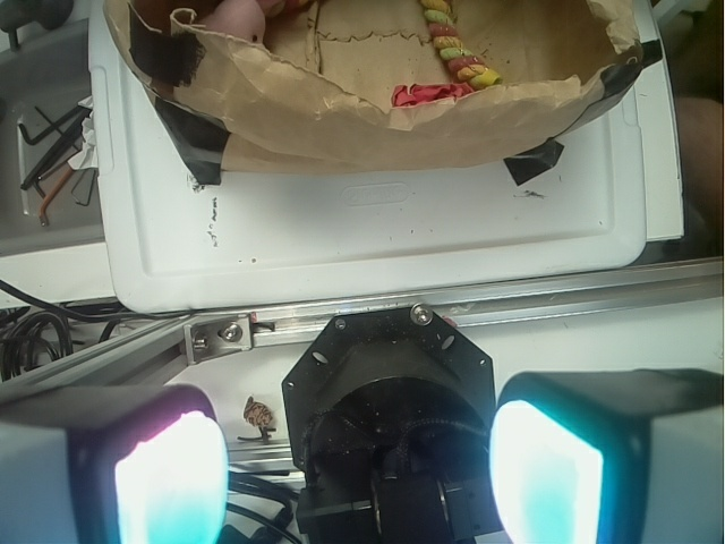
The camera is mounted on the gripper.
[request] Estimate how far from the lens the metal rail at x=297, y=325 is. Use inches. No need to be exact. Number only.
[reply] 10
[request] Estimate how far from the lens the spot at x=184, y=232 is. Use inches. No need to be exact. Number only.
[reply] 10
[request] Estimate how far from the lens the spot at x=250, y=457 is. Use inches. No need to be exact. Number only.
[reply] 11
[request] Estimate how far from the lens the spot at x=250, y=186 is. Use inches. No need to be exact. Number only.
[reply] 10
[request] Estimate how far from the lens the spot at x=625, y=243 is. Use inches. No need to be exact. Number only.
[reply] 10
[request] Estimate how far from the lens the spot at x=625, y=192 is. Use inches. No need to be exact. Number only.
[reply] 10
